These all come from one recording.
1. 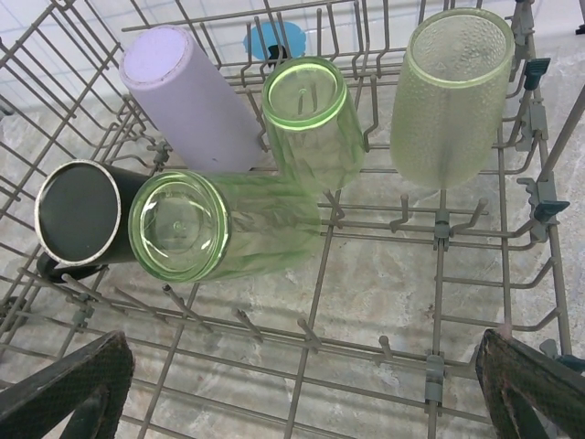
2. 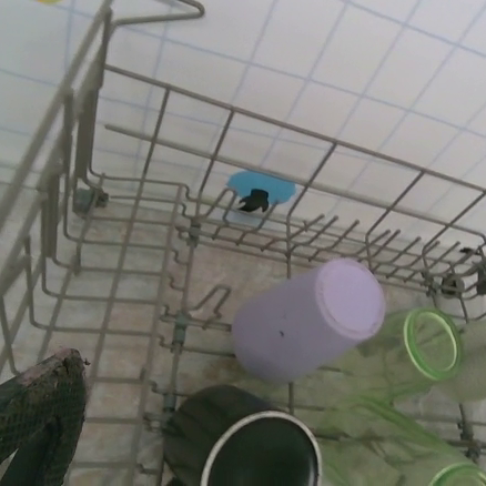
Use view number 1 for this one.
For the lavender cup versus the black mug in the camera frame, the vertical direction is up.
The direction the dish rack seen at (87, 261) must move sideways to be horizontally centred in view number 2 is right.
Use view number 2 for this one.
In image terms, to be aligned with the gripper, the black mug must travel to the right.
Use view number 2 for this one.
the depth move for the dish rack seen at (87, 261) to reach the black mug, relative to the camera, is closer
